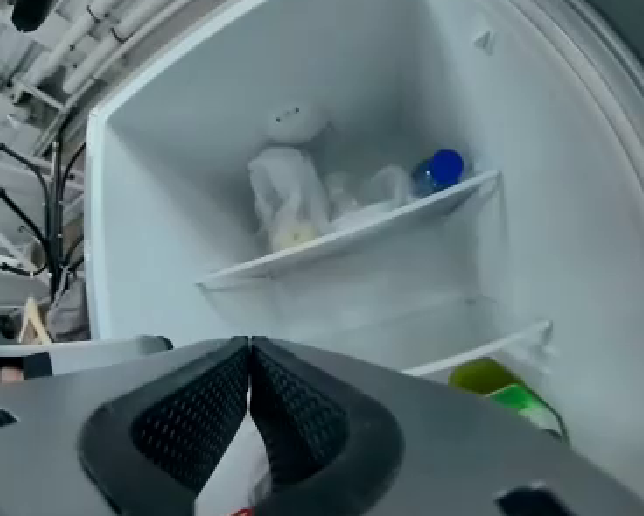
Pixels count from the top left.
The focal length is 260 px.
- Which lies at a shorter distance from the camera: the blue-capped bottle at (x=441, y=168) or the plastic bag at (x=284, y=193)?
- Closer: the blue-capped bottle
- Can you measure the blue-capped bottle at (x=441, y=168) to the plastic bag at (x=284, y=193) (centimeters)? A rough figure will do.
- About 24 cm apart.
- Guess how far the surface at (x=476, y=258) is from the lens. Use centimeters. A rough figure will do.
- Maybe 45 cm.
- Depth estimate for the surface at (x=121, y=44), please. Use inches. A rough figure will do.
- It's 29 in away.
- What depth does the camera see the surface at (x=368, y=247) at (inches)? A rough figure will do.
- The camera is 23 in from the surface at (x=368, y=247).
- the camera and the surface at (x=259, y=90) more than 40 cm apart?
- No
